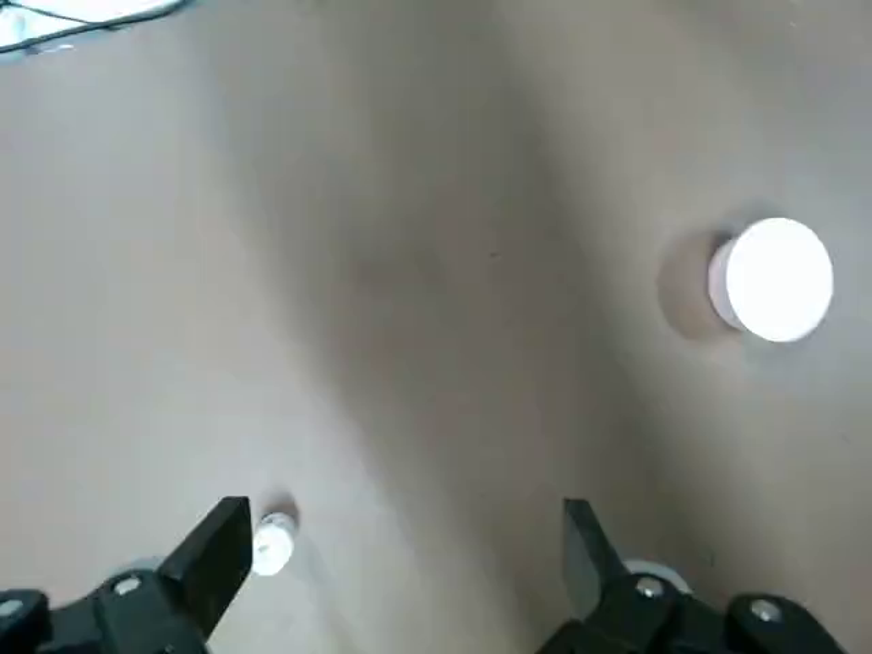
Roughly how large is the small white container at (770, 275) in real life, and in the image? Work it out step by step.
Physical size ≈ 11.9 cm
Edges: (715, 254), (830, 300)
Apparent size = √((830 − 715)² + (300 − 254)²) = 124 px
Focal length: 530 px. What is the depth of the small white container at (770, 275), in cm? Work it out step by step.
Depth = focal length × physical size / apparent size = 530 × 11.9 / 124 = 50.9 cm
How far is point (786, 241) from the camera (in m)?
0.519
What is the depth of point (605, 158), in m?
0.529
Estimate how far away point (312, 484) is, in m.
0.483
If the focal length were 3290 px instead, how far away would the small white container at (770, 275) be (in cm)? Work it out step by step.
Depth = focal length × physical size / apparent size = 3290 × 11.9 / 124 = 315.7 cm
